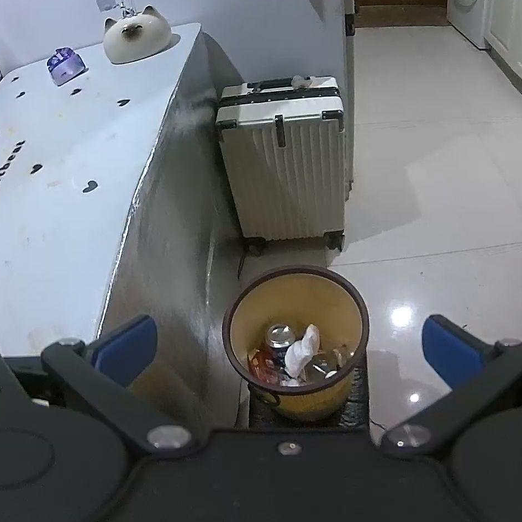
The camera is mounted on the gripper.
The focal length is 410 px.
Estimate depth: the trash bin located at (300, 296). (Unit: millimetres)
790
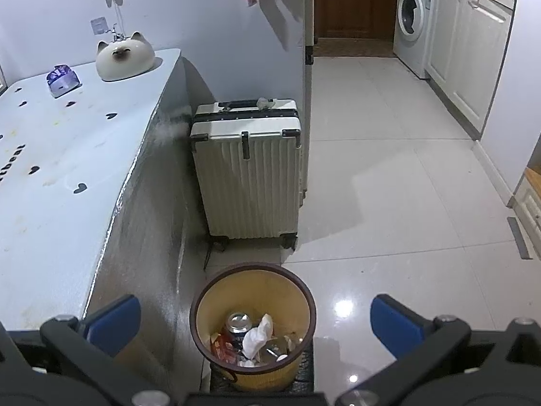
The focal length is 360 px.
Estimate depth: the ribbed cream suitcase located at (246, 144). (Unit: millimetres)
1070
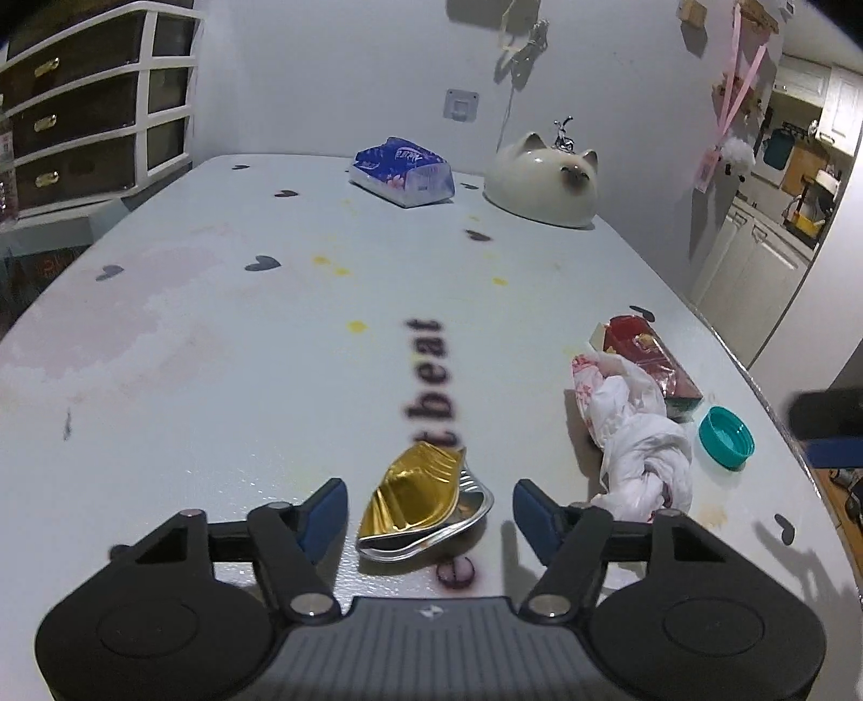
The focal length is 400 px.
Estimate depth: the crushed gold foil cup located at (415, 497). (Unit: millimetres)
151
